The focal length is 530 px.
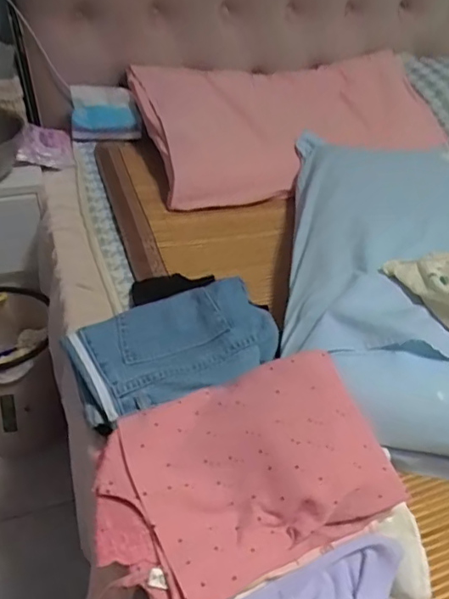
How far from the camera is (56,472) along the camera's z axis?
42.56 inches

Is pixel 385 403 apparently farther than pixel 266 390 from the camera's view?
Yes

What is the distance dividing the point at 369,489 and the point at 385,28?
125.0cm

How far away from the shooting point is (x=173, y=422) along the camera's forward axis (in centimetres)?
53.2

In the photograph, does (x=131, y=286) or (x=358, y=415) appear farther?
(x=131, y=286)

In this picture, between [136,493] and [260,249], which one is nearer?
[136,493]

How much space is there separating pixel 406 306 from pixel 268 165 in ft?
1.59

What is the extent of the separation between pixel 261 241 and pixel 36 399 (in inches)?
20.89

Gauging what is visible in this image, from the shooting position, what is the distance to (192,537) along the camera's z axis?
46.0 centimetres

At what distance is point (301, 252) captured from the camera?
2.638 ft

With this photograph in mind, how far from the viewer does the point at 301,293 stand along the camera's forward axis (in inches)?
28.34

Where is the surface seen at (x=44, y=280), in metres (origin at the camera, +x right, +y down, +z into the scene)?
(-0.343, -0.036, 1.020)

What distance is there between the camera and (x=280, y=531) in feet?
1.54

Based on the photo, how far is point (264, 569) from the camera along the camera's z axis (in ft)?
1.49

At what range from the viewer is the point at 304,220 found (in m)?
0.88

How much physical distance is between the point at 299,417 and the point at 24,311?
31.36 inches

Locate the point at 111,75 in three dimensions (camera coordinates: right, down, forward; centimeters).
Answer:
(-23.6, -46.8, 113.2)

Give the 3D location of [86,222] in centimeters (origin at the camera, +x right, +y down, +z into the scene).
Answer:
(-24.4, -13.5, 94.7)

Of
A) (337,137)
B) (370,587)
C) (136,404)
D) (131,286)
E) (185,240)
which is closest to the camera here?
(370,587)

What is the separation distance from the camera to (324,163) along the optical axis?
1.00 meters

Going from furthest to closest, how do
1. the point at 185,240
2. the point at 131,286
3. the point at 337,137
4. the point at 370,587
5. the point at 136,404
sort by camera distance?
the point at 337,137, the point at 185,240, the point at 131,286, the point at 136,404, the point at 370,587

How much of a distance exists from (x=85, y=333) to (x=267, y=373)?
0.24 metres

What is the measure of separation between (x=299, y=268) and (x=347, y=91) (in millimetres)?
618
